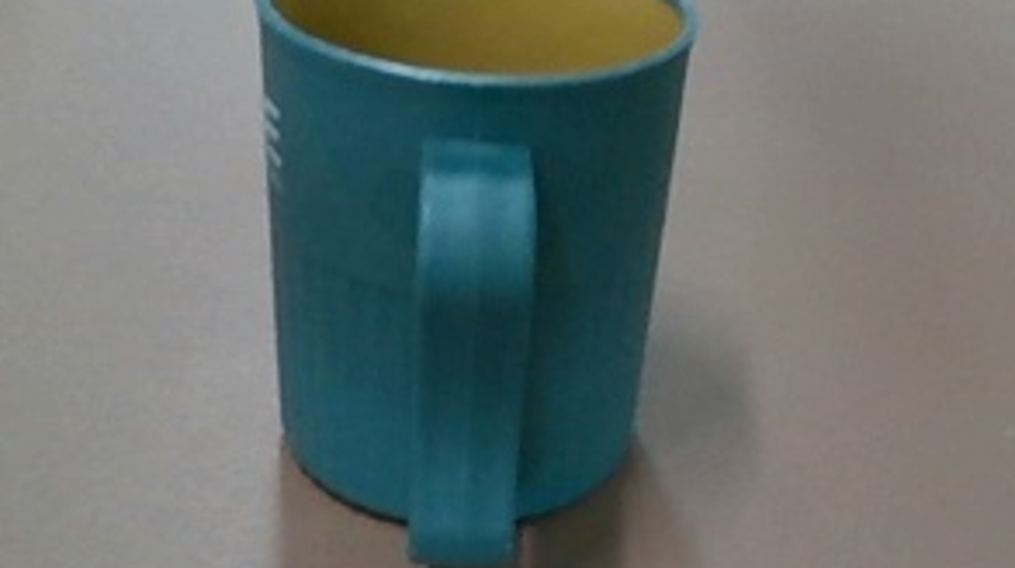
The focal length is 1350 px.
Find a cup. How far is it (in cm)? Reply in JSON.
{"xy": [469, 91], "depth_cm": 21.4}
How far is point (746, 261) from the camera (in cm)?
37.0
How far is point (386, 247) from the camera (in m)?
0.229
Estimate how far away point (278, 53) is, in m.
0.228
